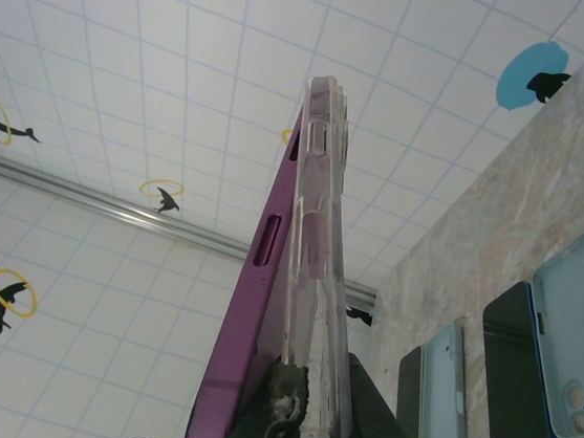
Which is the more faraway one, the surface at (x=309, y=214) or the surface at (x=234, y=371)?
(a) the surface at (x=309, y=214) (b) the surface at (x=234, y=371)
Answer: a
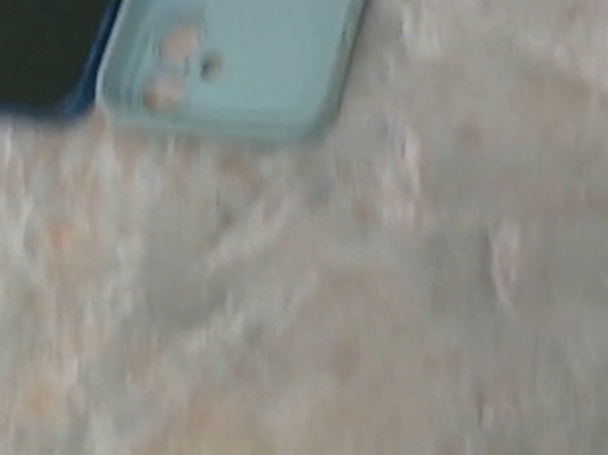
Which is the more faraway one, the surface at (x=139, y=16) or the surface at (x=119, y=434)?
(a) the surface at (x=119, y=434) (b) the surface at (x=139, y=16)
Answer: b
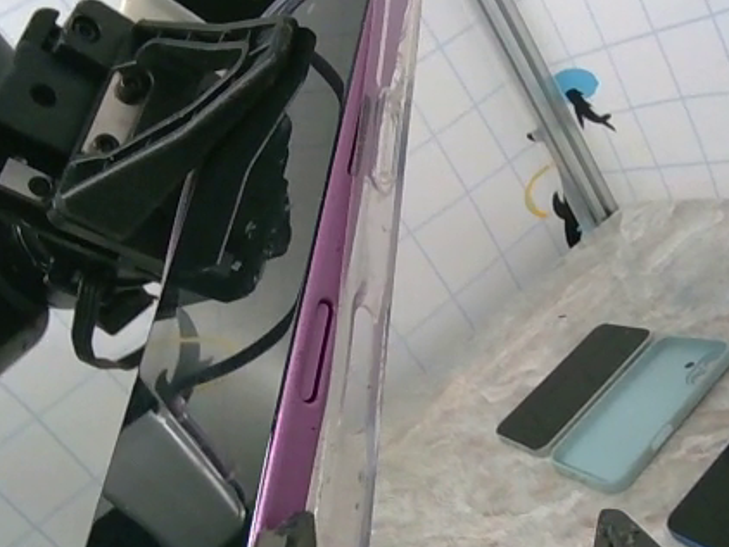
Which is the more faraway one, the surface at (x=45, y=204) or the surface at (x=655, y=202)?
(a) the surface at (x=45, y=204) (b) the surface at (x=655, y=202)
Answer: b
